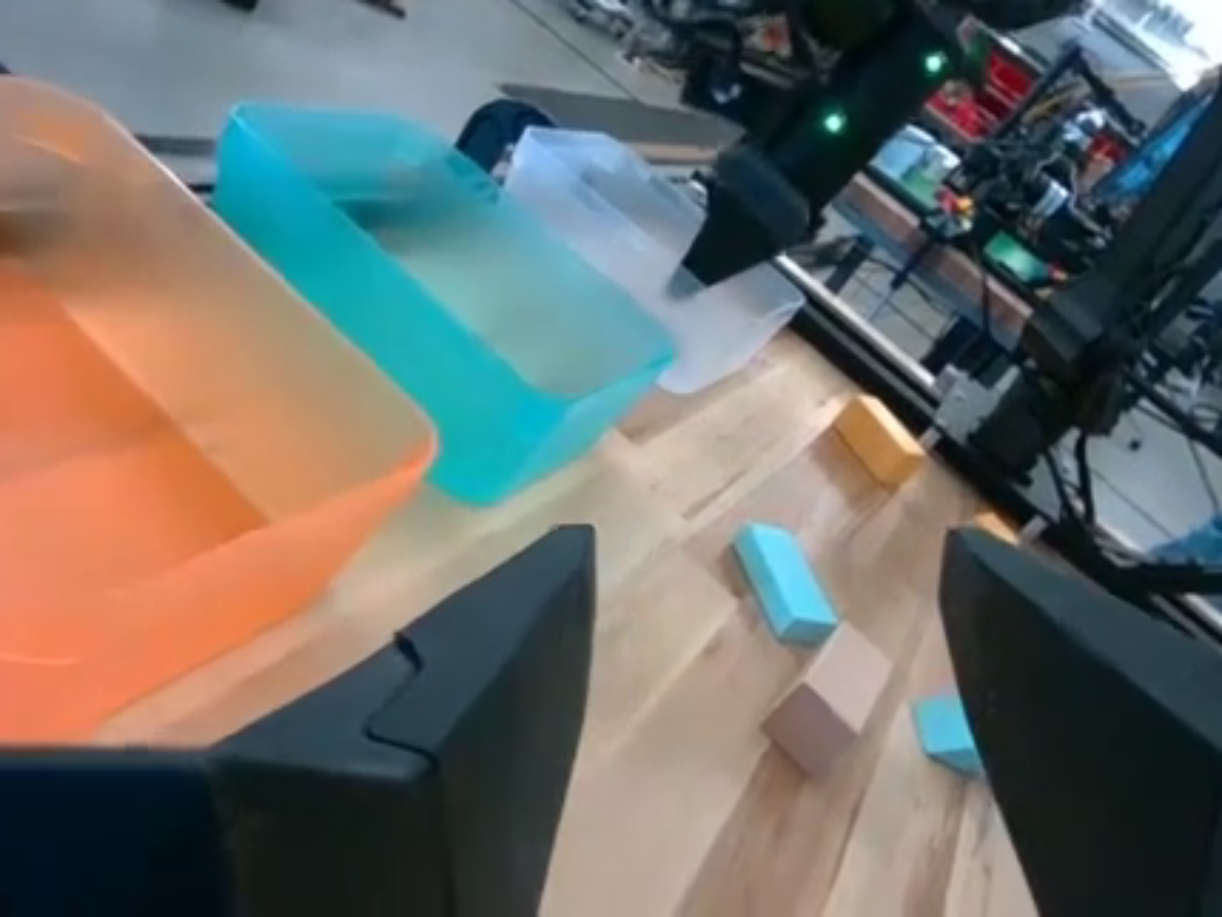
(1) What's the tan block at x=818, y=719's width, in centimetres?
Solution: 3.1 cm.
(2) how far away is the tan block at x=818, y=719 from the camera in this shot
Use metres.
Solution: 0.352 m.
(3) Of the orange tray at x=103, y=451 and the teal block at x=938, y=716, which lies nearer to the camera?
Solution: The orange tray.
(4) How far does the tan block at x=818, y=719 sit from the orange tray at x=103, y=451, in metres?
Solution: 0.261 m.
